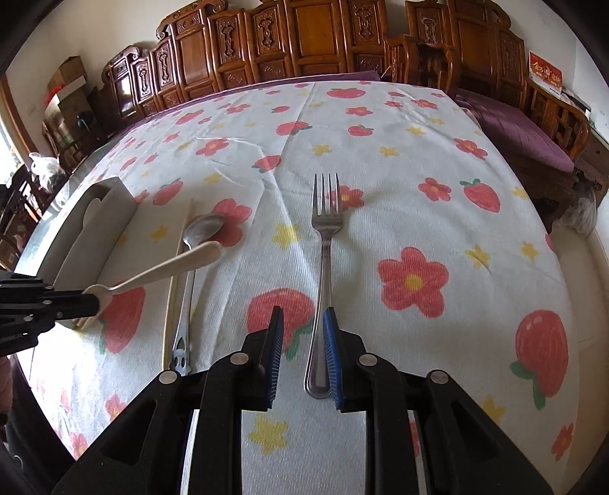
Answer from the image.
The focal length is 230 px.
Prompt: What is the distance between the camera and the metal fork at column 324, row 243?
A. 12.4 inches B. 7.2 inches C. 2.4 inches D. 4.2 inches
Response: B

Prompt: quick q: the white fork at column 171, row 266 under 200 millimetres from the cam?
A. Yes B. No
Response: A

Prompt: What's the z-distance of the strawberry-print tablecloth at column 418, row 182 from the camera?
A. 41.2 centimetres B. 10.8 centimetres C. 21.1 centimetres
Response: C

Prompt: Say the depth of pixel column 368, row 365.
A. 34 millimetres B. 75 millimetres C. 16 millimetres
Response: B

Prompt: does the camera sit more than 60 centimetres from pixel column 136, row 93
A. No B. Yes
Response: B

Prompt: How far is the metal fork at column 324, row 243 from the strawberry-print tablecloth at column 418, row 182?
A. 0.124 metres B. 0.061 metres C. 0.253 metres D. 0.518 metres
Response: A

